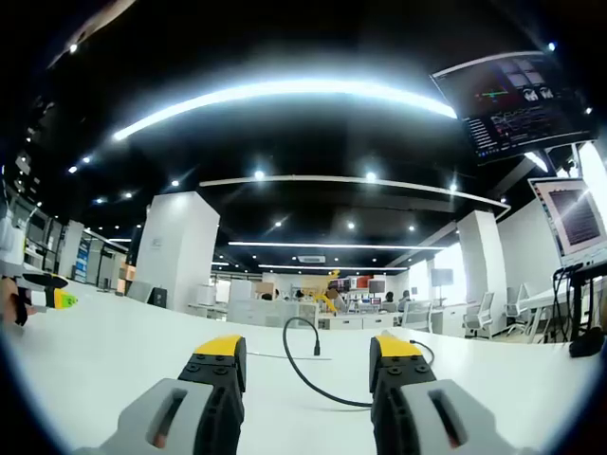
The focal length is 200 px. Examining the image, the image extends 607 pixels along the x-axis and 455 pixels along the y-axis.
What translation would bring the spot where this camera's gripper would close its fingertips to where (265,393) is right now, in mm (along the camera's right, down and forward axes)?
(-73, 176, 105)

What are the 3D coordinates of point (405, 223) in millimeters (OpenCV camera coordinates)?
(2296, -383, 4244)

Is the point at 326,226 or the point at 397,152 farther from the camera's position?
the point at 326,226

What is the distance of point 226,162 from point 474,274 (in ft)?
15.922

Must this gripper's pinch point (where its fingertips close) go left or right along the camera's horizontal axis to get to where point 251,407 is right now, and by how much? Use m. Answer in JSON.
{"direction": "left", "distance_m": 0.081}

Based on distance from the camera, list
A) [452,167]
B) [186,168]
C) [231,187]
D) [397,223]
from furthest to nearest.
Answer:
[397,223], [231,187], [186,168], [452,167]

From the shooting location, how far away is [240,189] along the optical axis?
133.50 inches

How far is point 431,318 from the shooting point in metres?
2.240

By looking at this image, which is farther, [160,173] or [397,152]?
[160,173]

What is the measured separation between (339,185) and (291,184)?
0.782m

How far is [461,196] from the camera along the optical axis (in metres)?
2.898

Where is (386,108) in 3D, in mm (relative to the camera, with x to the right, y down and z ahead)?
(897, -1467, 1764)

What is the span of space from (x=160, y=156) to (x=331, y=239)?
4.446 metres

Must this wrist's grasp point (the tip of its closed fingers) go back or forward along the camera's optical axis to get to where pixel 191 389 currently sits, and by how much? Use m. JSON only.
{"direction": "back", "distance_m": 0.067}

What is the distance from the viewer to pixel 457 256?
15.123 feet

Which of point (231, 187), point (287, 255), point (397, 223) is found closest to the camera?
point (231, 187)

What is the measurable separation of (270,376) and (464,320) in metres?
3.189

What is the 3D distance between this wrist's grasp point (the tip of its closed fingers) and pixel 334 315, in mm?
2543

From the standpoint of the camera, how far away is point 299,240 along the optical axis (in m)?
5.355

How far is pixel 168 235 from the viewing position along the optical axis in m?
2.564

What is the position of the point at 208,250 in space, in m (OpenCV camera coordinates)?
(-1.751, 0.196, 3.301)

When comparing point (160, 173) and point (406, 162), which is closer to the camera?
point (406, 162)

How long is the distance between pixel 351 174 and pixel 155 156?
3.275 m

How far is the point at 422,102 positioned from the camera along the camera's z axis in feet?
4.021

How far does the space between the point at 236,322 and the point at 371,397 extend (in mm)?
1038

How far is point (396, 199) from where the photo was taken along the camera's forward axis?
3346 millimetres

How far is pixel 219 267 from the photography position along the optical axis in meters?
5.418
